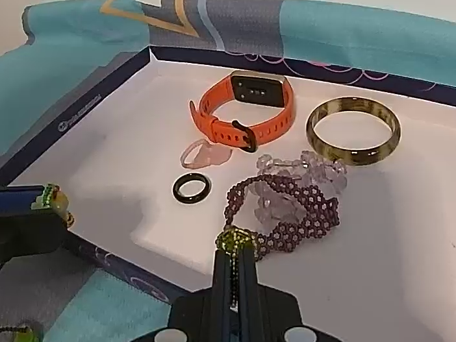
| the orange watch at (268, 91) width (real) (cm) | 6.9 |
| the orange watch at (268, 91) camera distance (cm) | 28.0 |
